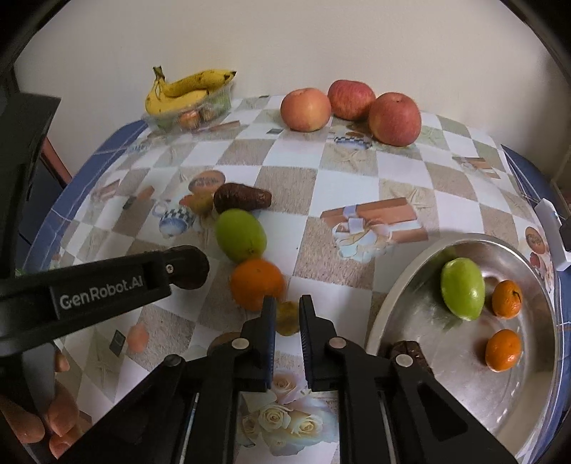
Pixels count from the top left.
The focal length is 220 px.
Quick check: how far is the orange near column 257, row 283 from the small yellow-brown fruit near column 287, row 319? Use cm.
around 3 cm

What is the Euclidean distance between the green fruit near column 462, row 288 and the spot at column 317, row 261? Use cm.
around 12 cm

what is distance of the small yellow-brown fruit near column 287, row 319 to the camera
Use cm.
around 14 cm

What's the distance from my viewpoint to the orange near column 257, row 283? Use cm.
around 14 cm

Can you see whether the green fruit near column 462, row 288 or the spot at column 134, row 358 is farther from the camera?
the spot at column 134, row 358

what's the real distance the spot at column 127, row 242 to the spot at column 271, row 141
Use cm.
around 23 cm

